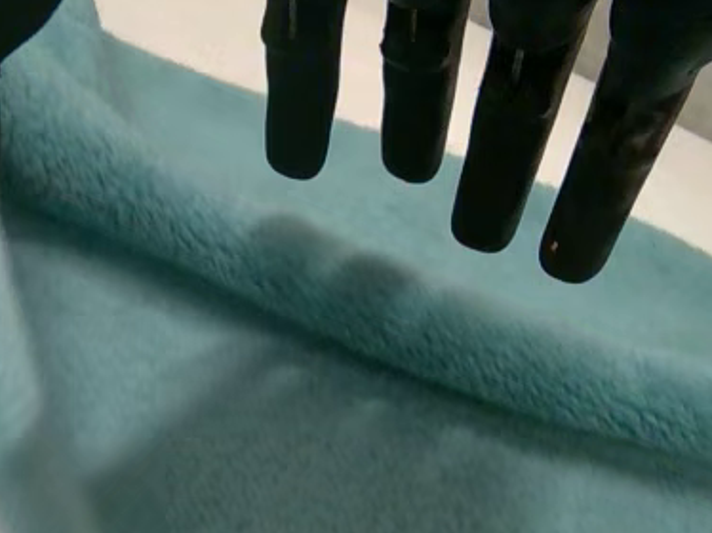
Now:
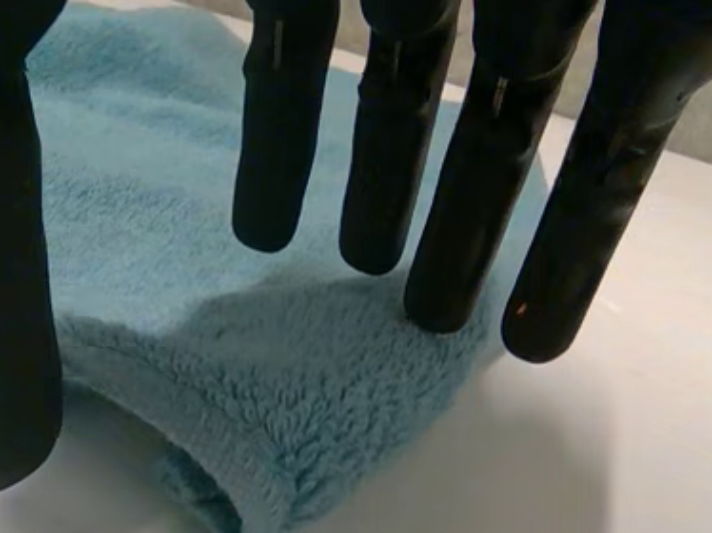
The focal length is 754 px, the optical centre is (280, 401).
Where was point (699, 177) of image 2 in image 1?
out of view
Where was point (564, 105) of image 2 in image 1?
out of view
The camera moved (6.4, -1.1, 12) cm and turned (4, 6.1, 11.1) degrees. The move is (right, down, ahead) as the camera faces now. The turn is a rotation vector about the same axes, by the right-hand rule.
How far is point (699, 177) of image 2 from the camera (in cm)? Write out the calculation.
In image 1: out of view, so can't triangulate
Estimated depth ≈ 47.5 cm
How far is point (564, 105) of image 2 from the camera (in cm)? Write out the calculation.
In image 1: out of view, so can't triangulate
Estimated depth ≈ 54.6 cm
